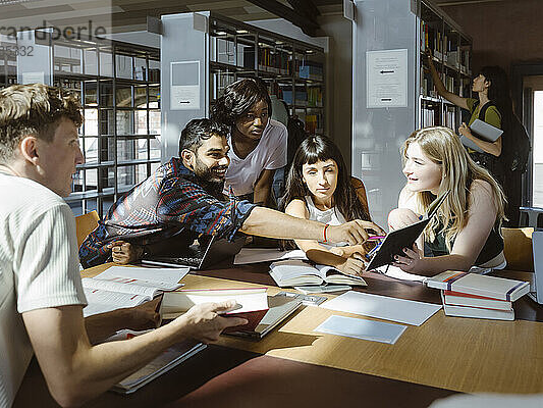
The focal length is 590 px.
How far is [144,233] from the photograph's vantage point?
2.59m

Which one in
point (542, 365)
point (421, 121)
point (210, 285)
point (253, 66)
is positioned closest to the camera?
point (542, 365)

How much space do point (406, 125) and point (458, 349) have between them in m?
3.53

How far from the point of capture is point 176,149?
546 cm

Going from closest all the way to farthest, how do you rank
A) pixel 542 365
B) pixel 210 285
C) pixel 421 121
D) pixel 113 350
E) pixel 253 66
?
pixel 113 350
pixel 542 365
pixel 210 285
pixel 421 121
pixel 253 66

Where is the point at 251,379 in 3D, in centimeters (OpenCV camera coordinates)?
(-5, 41, 136)

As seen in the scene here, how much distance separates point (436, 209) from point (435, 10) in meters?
4.31

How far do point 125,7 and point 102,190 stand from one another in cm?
340

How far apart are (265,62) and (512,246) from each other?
5140 millimetres

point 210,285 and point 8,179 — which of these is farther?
point 210,285

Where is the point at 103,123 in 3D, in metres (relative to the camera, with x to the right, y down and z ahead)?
(-2.25, -1.07, 7.83)

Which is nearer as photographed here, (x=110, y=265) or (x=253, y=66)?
(x=110, y=265)

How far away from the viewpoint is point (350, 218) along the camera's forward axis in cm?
304

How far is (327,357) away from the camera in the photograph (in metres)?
1.50

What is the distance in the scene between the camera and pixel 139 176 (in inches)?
331

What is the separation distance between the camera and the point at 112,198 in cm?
803

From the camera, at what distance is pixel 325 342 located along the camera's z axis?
1600 millimetres

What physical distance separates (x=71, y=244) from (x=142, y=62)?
741 cm

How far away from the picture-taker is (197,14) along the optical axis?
528 centimetres

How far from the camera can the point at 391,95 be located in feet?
16.2

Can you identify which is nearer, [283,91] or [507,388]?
[507,388]

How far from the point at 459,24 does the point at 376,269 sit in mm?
6602

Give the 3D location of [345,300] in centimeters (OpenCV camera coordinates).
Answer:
(25, 32, 198)
